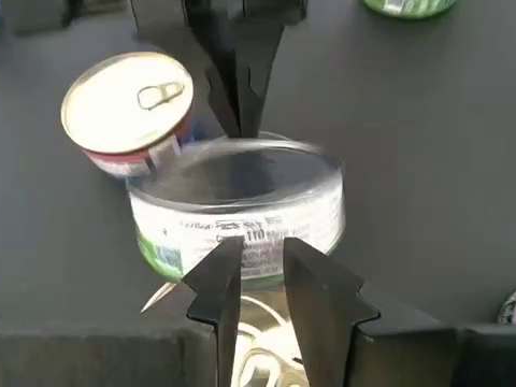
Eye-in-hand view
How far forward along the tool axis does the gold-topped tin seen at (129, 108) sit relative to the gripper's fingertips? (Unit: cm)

about 12.9 cm

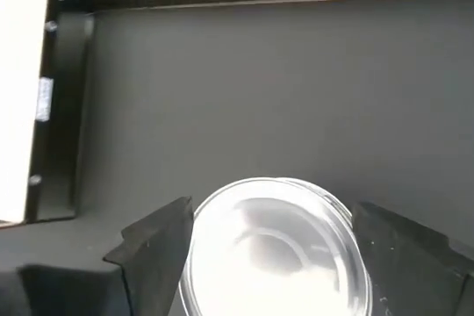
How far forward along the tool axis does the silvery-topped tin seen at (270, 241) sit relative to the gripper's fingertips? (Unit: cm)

about 2.7 cm

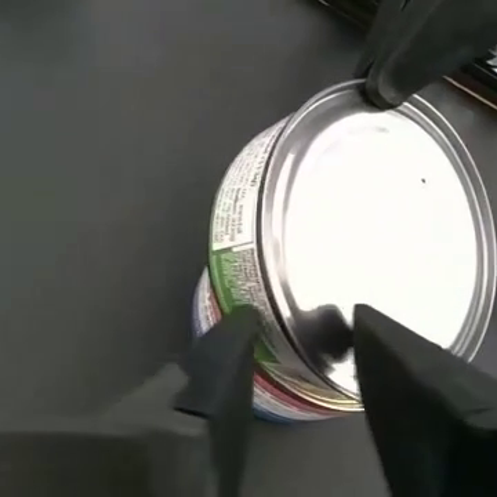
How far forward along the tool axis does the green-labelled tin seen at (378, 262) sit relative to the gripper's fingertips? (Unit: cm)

about 1.6 cm

